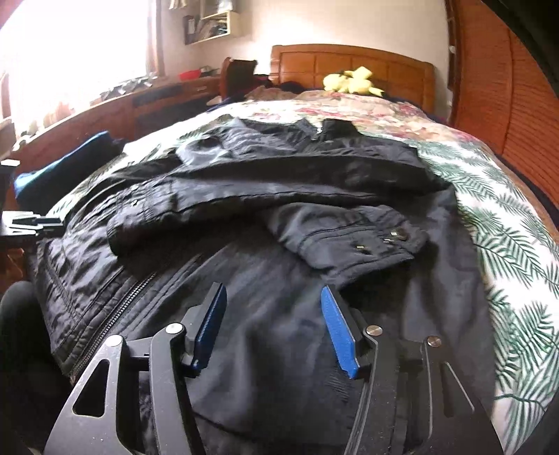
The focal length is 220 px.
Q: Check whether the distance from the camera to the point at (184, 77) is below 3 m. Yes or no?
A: Yes.
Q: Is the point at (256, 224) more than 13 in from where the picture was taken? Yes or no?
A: No.
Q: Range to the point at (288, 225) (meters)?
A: Roughly 0.176 m from the viewpoint.
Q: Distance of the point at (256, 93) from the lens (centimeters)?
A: I'd estimate 134.9 cm.
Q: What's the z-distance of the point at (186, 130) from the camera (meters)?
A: The depth is 0.648 m.
